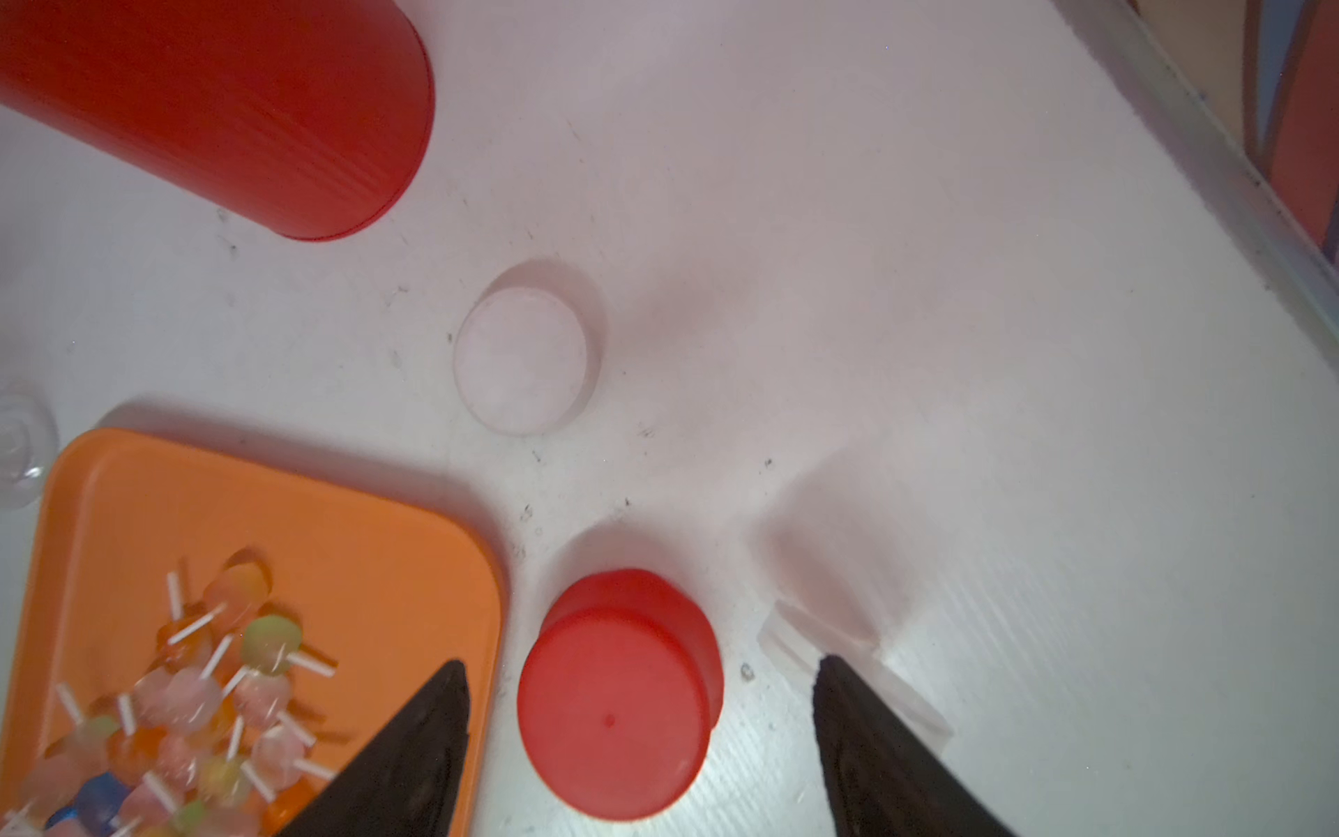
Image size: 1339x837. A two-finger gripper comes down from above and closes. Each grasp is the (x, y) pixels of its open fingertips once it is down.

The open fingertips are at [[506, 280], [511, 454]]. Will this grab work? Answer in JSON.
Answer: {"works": true}

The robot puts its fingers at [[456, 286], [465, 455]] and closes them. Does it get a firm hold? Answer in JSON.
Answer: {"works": false, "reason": "slips"}

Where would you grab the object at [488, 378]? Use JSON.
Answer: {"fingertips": [[501, 461], [564, 271]]}

